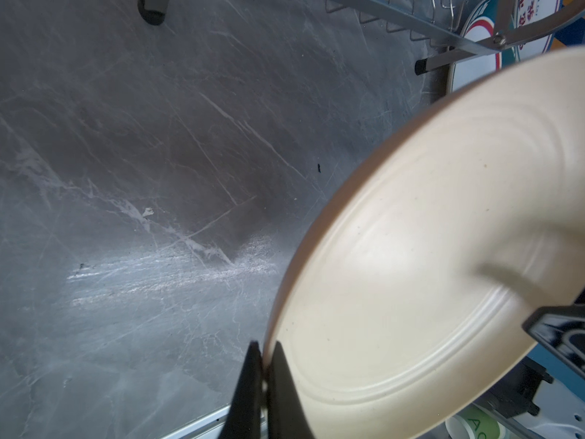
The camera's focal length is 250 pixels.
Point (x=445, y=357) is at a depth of 17.4 centimeters.
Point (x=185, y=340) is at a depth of 21.1 centimeters.
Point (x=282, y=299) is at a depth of 7.8 centimeters.
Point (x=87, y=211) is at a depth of 14.9 centimeters.
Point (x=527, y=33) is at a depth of 24.7 centimeters.
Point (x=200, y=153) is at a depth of 18.6 centimeters.
